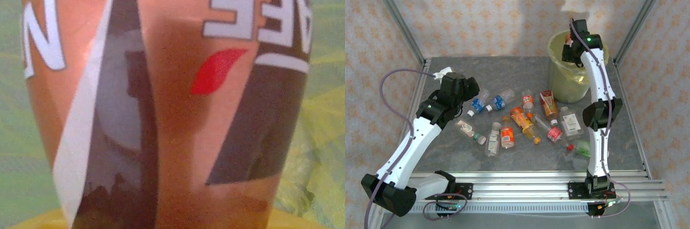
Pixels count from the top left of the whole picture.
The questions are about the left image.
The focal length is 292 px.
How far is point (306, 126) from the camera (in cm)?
29.8
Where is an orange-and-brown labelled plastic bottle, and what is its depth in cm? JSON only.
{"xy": [167, 71], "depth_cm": 4.4}
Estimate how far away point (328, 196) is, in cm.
26.1
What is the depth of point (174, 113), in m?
0.04
